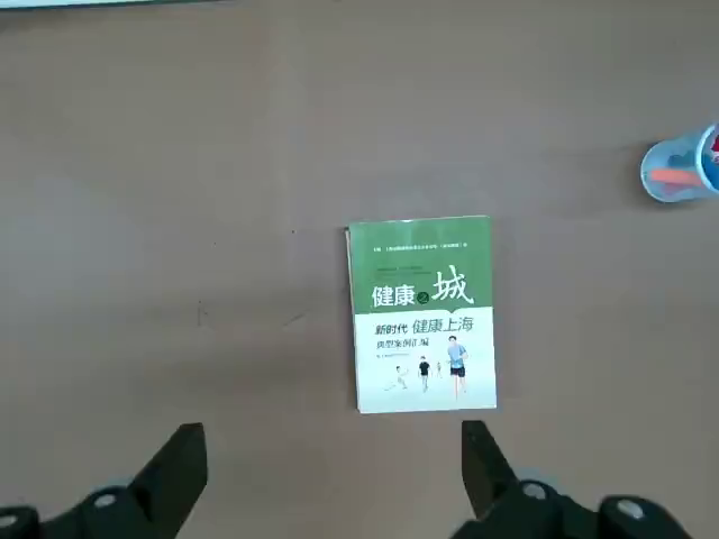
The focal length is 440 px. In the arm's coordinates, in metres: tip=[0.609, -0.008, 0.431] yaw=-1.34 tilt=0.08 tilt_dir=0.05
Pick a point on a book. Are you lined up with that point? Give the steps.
Book: pixel (420, 272)
Spot straight below the gripper: (351, 303)
Error right in the picture ≈ 0.086 m
Error up in the picture ≈ 0.037 m
Picture right, in the arm's axes = (cos(yaw), sin(yaw)) = (cos(-1.34), sin(-1.34)) = (0.229, -0.973)
Picture up, in the arm's axes = (-sin(yaw), cos(yaw)) = (0.973, 0.229)
Move = error right × picture right + error up × picture up = 0.086 × (0.229, -0.973) + 0.037 × (0.973, 0.229) = (0.056, -0.075) m
Target = tip + move = (0.609, -0.008) + (0.056, -0.075) = (0.665, -0.083) m
Distance to move = √(0.056² + (-0.075)²) = 0.094 m
Lined up (within 0.02 m)? 0.094 ≥ 0.02, so no
